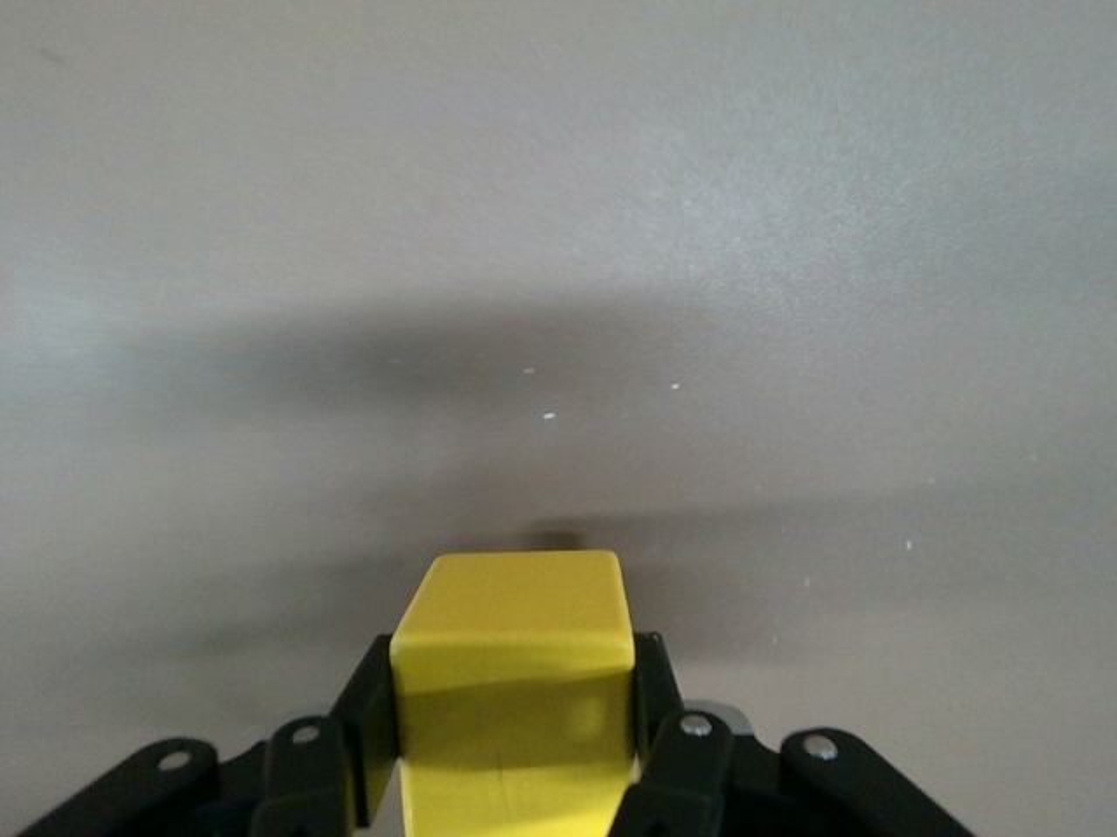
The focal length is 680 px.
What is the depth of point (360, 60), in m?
0.183
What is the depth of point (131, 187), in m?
0.192
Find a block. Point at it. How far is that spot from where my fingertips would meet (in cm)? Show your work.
Where the fingertips would meet: at (518, 666), depth ~ 16.4 cm
Block: at (513, 654), depth ~ 13.4 cm
Ahead = object depth - fingertip depth = 13.4 - 16.4 = -3.0 cm
Right of the fingertips ~ 0.1 cm
Down from the fingertips ~ -1.3 cm
Distance = sqrt(ahead**2 + right**2 + down**2) = sqrt((-3.0)**2 + 0.1**2 + (-1.3)**2) = 3.3 cm
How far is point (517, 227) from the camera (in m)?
0.190
